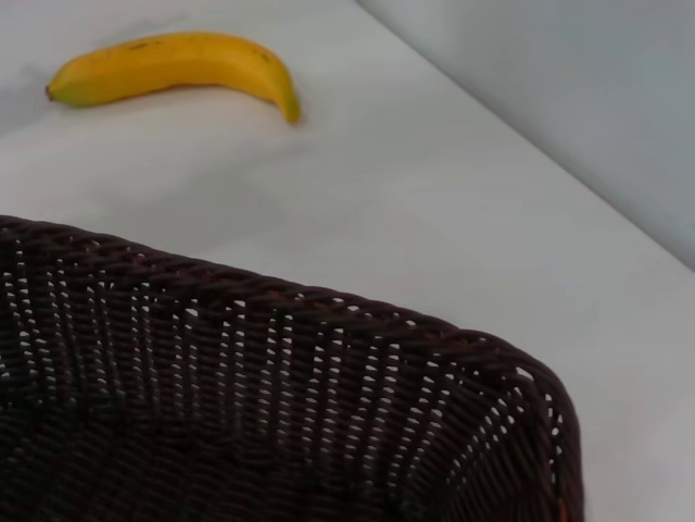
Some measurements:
> whats closer to the camera the surface at x=355, y=238 or the basket at pixel x=273, y=358
Answer in a sentence.
It's the basket at pixel x=273, y=358.
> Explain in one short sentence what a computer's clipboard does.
It temporarily holds copied or cut data so that it can be pasted elsewhere.
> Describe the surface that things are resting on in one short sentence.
Things are resting on a smooth, whitish surface with faint grey patches.
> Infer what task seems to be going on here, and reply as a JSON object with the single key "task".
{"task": "putting the banana into the basket"}
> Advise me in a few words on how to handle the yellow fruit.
Grip gently around the middle.
